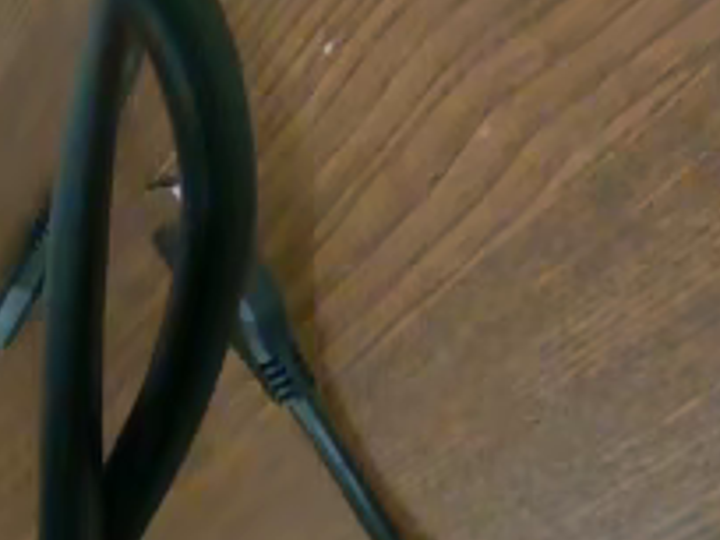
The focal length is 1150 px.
Along the viewing direction, how far away is pixel (488, 280) in centimetres?
Pixel (488, 280) sits about 22.0 cm away.
Is pixel (5, 5) more distant from the camera than 57 cm?
no
Between pixel (686, 146) and pixel (301, 322), which is at greater depth?
Pixel (301, 322), by depth.
What depth would a depth sensor at the camera report for pixel (647, 1) in centimetres?
That's 19.4 cm.
Using depth, how far is pixel (301, 322) from pixel (647, 1) in centimetres?
That's roughly 9.1 cm.
Quick check: how far is pixel (30, 150) from pixel (5, 5) in centimetres?
Looks like 3.5 cm.
does pixel (506, 22) sit closer to the lens than pixel (30, 150) does
yes
